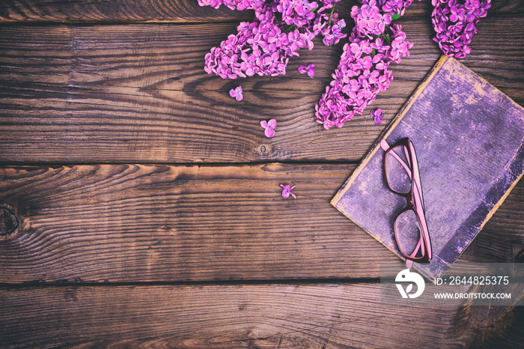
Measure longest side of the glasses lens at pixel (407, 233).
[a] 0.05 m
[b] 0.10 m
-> [a] 0.05 m
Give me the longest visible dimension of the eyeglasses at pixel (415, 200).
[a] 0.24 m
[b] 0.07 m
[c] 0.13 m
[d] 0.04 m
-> [c] 0.13 m
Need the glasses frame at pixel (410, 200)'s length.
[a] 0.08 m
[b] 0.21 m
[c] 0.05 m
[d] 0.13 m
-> [d] 0.13 m
